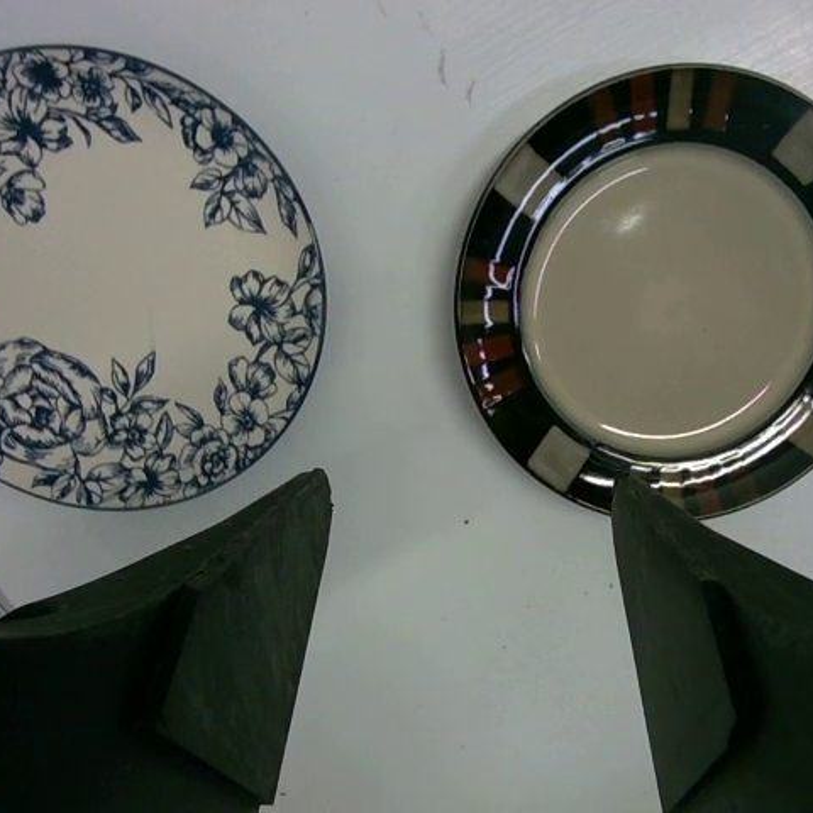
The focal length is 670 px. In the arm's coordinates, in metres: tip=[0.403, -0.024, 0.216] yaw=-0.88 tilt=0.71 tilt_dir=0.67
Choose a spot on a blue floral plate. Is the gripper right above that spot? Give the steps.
Blue floral plate: pixel (139, 280)
Going straight down, the gripper lands at: (478, 384)
Error right in the picture: about -0.168 m
Error up in the picture: about 0.053 m
Picture right, in the arm's axes = (cos(yaw), sin(yaw)) = (cos(-0.88), sin(-0.88)) = (0.637, -0.771)
Picture up, in the arm's axes = (-sin(yaw), cos(yaw)) = (0.771, 0.637)
Move = error right * picture right + error up * picture up = -0.168 * (0.637, -0.771) + 0.053 * (0.771, 0.637) = (-0.066, 0.163) m
Goal = tip + move = (0.403, -0.024) + (-0.066, 0.163) = (0.337, 0.139) m
Length of the move = sqrt((-0.066)^2 + 0.163^2) = 0.176 m
Lined up (within 0.02 m)? 0.176 >= 0.02, so no
